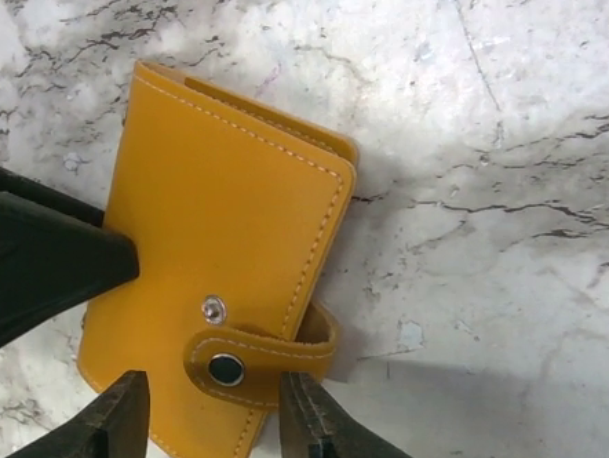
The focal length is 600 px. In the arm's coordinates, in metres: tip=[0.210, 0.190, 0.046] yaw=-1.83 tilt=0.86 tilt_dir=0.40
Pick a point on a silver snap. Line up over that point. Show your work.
Silver snap: pixel (211, 305)
Where the gripper would land: (230, 375)
Gap right in the picture ~ -0.013 m
Gap up in the picture ~ 0.015 m
Picture right, in the arm's axes = (cos(yaw), sin(yaw)) = (cos(-1.83), sin(-1.83)) = (-0.256, -0.967)
Picture up, in the arm's axes = (-sin(yaw), cos(yaw)) = (0.967, -0.256)
Move = gap right * picture right + gap up * picture up = -0.013 * (-0.256, -0.967) + 0.015 * (0.967, -0.256) = (0.018, 0.009) m
Target = tip + move = (0.210, 0.190) + (0.018, 0.009) = (0.228, 0.199) m
Length of the move = sqrt(0.018**2 + 0.009**2) = 0.02012 m
Already lined up (within 0.02 m)? 0.02012 >= 0.02, so no
